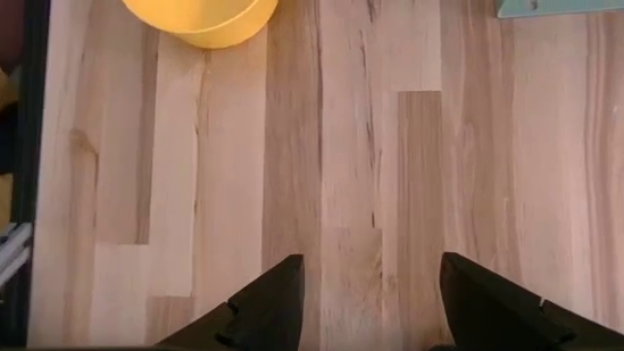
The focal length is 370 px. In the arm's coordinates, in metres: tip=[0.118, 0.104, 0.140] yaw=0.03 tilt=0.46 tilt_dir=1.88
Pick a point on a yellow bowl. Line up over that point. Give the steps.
Yellow bowl: at (217, 32)
Where the gripper would land: (385, 249)
Offset right in the image ≈ -0.112 m
Offset up in the image ≈ 0.146 m
Image right, in the arm's axes = (cos(yaw), sin(yaw)) = (cos(0.03), sin(0.03)) = (1.000, 0.030)
Image up, in the arm's axes = (-sin(yaw), cos(yaw)) = (-0.030, 1.000)
Move = offset right × image right + offset up × image up = -0.112 × (1.000, 0.030) + 0.146 × (-0.030, 1.000) = (-0.116, 0.143) m
Goal = tip + move = (0.118, 0.104) + (-0.116, 0.143) = (0.002, 0.247) m
Distance to move = √((-0.116)² + 0.143²) = 0.184 m
Lined up before the move (within 0.02 m)? 0.184 ≥ 0.02, so no
